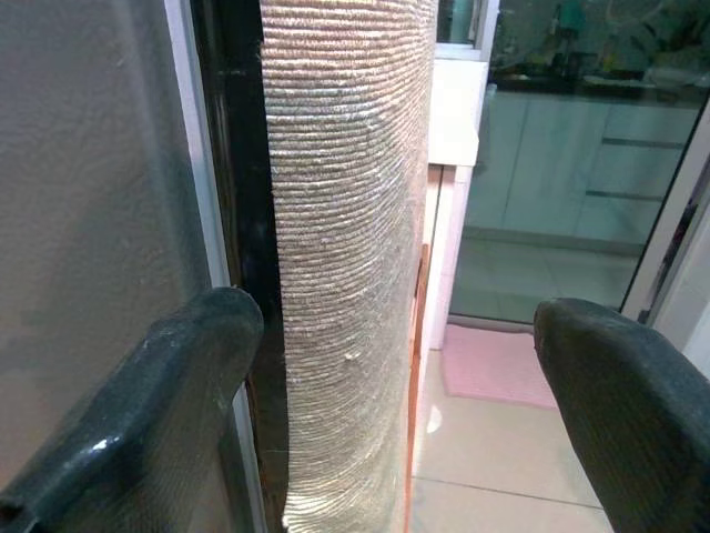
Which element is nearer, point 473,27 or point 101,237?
point 101,237

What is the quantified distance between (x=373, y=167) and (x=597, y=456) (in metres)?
0.07

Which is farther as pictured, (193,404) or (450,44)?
(450,44)

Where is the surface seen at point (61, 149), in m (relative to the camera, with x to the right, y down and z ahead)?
(-0.069, -0.028, 0.104)

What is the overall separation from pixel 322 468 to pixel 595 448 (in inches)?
3.45

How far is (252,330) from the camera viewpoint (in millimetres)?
93

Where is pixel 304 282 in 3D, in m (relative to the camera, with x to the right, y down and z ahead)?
(-0.013, 0.003, 0.106)

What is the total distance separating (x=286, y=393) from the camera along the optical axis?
0.12 m

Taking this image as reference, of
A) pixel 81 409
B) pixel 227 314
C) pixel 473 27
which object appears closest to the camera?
pixel 81 409

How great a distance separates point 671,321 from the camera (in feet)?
3.65

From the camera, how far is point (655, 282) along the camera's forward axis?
44.42 inches

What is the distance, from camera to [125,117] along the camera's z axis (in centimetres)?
10.0

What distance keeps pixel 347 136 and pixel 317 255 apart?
28mm

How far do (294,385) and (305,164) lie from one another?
2.34 inches

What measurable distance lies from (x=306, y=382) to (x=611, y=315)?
0.244ft

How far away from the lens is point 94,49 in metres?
0.09

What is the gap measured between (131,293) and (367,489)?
0.10 meters

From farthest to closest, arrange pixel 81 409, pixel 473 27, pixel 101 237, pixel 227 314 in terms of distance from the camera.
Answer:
pixel 473 27 → pixel 101 237 → pixel 227 314 → pixel 81 409

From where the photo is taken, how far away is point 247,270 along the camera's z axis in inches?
4.09

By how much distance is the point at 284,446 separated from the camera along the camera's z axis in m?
0.13

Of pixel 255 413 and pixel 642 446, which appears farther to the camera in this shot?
pixel 255 413

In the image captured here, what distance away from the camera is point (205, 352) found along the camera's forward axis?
0.07 meters

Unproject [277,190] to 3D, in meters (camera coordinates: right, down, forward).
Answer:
(-0.017, -0.016, 0.092)
